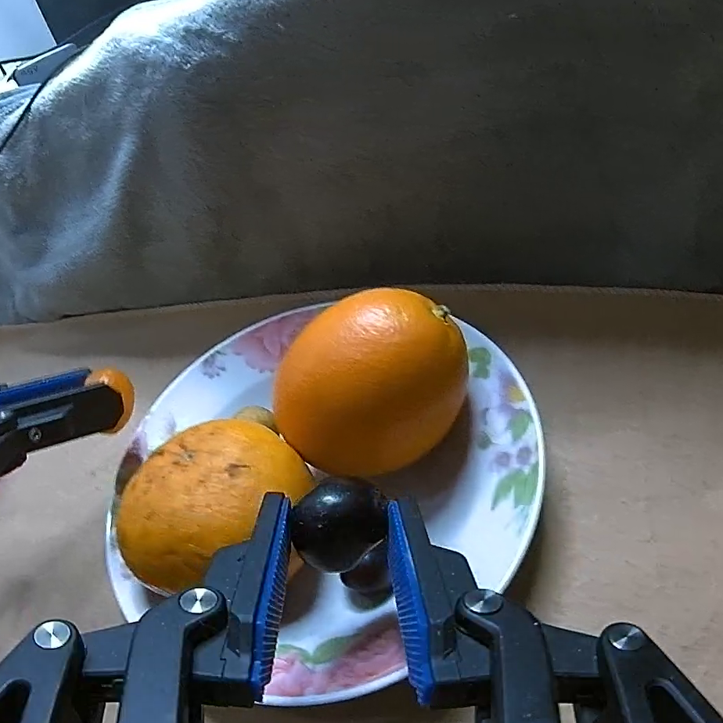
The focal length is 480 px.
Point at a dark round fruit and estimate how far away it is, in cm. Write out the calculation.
Pixel: (339, 516)
Edge pixels: (300, 555), (377, 488)
Span in the image = sqrt((377 - 300)**2 + (555 - 488)**2) = 102 px
Real span ~ 2.7 cm
Distance = focal length * real span / span in the image = 480 * 2.7 / 102 = 12.7 cm
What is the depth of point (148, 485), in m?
0.150
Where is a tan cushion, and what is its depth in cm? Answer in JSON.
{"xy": [666, 414], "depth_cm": 16.2}
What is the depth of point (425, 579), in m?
0.087
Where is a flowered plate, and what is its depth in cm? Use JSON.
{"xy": [475, 488], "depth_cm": 16.3}
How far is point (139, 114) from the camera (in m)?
0.196
